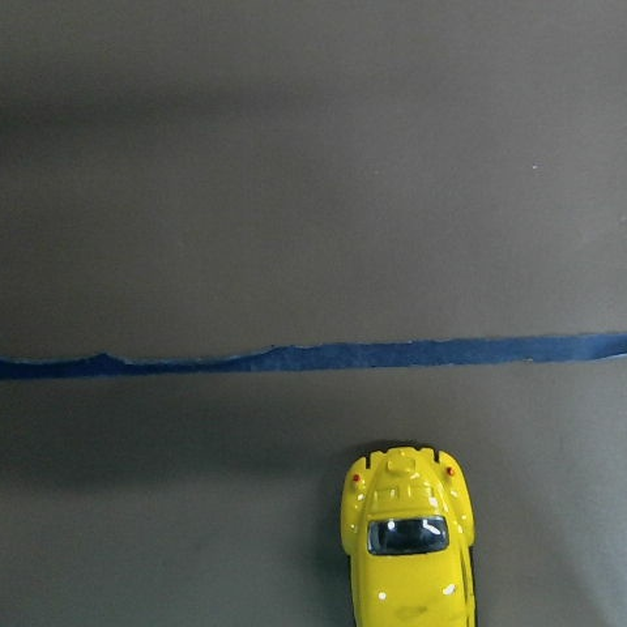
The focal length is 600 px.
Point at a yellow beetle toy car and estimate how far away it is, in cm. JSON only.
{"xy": [405, 503], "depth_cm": 20.0}
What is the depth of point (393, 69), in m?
0.21
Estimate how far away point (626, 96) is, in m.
0.21
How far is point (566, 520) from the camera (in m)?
0.23
